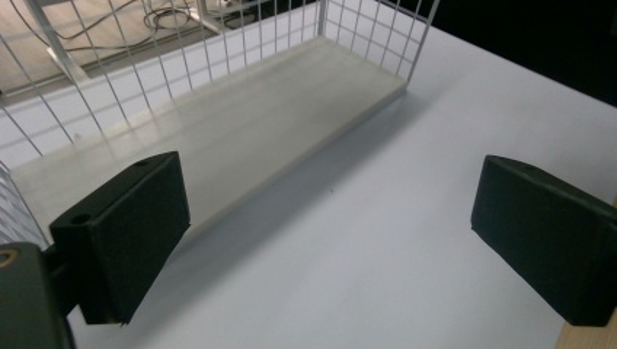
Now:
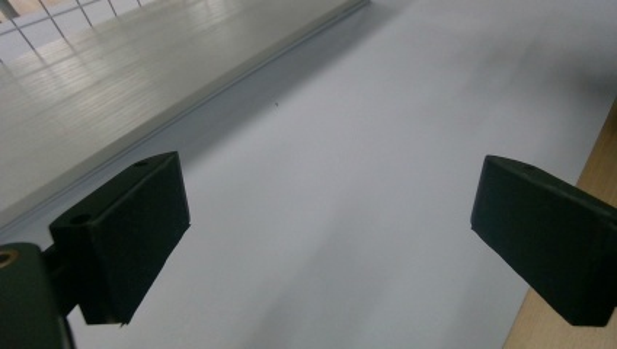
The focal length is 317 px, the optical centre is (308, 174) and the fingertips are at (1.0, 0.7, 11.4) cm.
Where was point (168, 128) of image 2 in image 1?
[244, 210]
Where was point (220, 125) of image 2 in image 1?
[287, 207]
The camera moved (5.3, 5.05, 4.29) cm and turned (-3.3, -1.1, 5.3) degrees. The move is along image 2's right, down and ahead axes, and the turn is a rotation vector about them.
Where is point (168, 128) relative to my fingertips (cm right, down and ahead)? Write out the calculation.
Match in image 1: (244, 210)
Lens distortion: small
Without the rotation = (244, 210) rotated by (3.3, 1.1, -5.3) degrees = (253, 197)
Shift in x = 253 - 168 = 85 px
Pixels from centre = 253 - 308 = -55 px
Depth = (focal length * move right - pixels from centre * move ahead) / shift = (317 * 5.3 - (-55) * 4.29) / 85 = (1680.1 - (-235.95)) / 85 = 1916.05 / 85 = 22.5 cm
Right of the camera = (x - centre x) * depth / focal length = (168 - 308) * 22.5 / 317 = -9.9 cm
Down from the camera = (y - centre y) * depth / focal length = (128 - 174) * 22.5 / 317 = -3.3 cm
From the fingertips = (right, down, depth) - fingertips = (-9.9, -3.3, 22.5) - (1.0, 0.7, 11.4) = (-10.9, -4.0, 11.1) cm
Would the fingertips close on that exact spot? no
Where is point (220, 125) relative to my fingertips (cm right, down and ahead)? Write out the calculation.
Match in image 1: (287, 207)
Lens distortion: small
Without the rotation = (287, 207) rotated by (3.3, 1.1, -5.3) degrees = (295, 190)
Shift in x = 295 - 220 = 75 px
Pixels from centre = 295 - 308 = -13 px
Depth = (focal length * move right - pixels from centre * move ahead) / shift = (317 * 5.3 - (-13) * 4.29) / 75 = (1680.1 - (-55.77)) / 75 = 1735.87 / 75 = 23.1 cm
Right of the camera = (x - centre x) * depth / focal length = (220 - 308) * 23.1 / 317 = -6.4 cm
Down from the camera = (y - centre y) * depth / focal length = (125 - 174) * 23.1 / 317 = -3.6 cm
From the fingertips = (right, down, depth) - fingertips = (-6.4, -3.6, 23.1) - (1.0, 0.7, 11.4) = (-7.4, -4.3, 11.7) cm
Would the fingertips close on that exact spot? no
